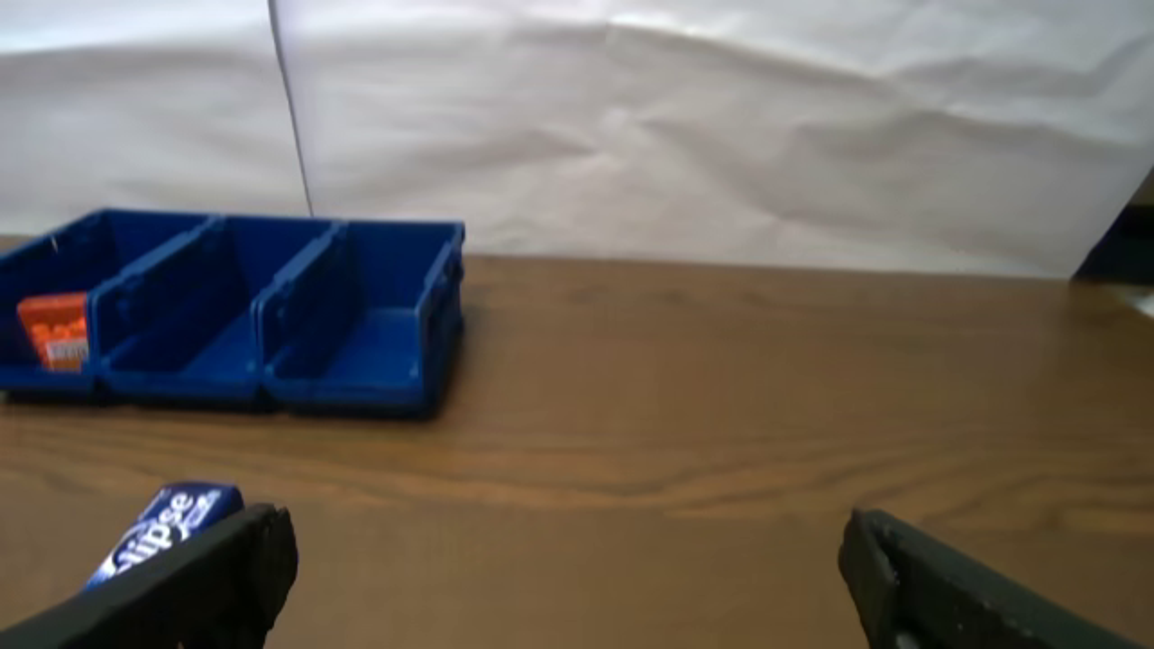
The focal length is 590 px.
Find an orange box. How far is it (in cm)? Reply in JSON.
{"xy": [54, 321], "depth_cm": 37.2}
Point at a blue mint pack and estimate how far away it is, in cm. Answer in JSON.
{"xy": [190, 505], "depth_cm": 28.0}
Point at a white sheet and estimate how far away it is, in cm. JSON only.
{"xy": [839, 134], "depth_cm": 53.1}
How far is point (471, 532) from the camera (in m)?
0.30
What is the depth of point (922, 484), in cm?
34.4
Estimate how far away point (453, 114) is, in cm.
53.5
